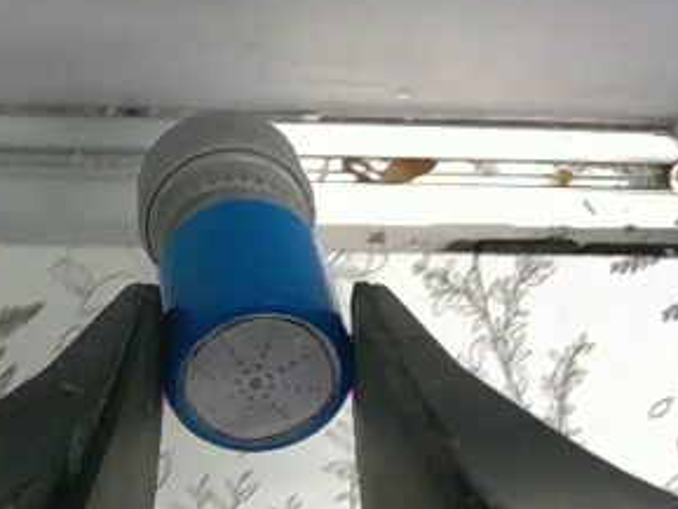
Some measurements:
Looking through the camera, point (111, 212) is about 0.291 meters away.
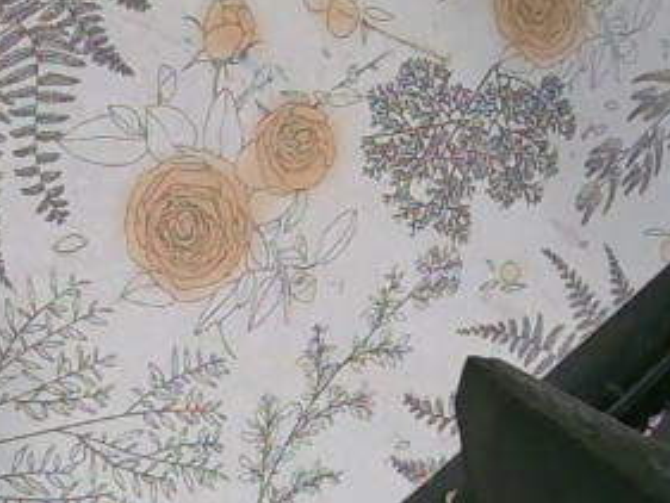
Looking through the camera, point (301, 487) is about 0.311 meters away.
